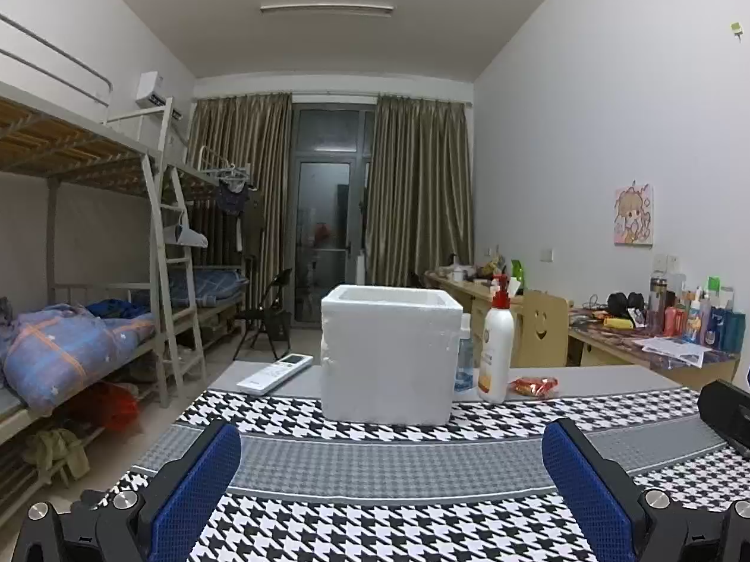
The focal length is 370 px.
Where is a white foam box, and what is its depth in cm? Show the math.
Pixel: (388, 341)
Edge pixels: (321, 352), (456, 358)
Size in the image = sqrt((456 - 321)**2 + (358 - 352)**2) = 135 px
Real size ~ 16.8 cm
Depth = focal length * real size / size in the image = 370 * 16.8 / 135 = 46.0 cm
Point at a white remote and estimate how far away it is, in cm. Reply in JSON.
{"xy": [280, 371], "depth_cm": 58.2}
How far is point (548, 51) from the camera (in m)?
2.07
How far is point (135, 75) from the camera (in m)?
2.18
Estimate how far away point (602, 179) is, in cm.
172.5
